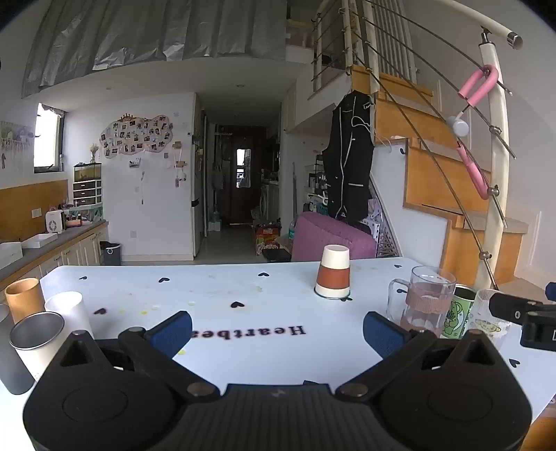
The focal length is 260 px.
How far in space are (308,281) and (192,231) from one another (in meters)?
2.436

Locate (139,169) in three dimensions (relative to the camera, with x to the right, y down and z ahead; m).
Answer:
(-1.507, -0.913, 2.439)

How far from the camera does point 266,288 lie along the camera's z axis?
1.878 feet

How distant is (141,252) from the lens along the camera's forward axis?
8.859ft

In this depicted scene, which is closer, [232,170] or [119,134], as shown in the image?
[119,134]

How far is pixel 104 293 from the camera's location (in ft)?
1.590

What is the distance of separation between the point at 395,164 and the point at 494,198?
446 millimetres

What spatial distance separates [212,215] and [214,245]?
917 mm

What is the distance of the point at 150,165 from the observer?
2.454 meters

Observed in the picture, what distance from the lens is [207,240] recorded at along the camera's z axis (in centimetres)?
367.9

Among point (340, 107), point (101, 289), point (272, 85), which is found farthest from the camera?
point (272, 85)

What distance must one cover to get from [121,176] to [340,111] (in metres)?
2.404

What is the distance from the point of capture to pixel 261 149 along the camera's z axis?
4.337 m

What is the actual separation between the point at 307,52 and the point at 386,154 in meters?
1.409

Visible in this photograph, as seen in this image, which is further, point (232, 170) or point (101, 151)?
point (232, 170)

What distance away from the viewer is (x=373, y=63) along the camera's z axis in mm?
891

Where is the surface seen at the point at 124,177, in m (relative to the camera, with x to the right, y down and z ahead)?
(-1.695, -0.844, 2.418)

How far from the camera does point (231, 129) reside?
415.6 cm

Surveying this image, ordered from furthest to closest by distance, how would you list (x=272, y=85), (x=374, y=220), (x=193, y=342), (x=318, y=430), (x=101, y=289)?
(x=272, y=85) > (x=374, y=220) > (x=101, y=289) > (x=193, y=342) > (x=318, y=430)

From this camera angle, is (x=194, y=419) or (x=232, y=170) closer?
(x=194, y=419)

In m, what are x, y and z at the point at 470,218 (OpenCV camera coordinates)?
(0.556, -0.101, 0.594)

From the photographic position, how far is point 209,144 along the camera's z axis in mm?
3949

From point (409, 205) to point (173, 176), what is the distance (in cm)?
244.1
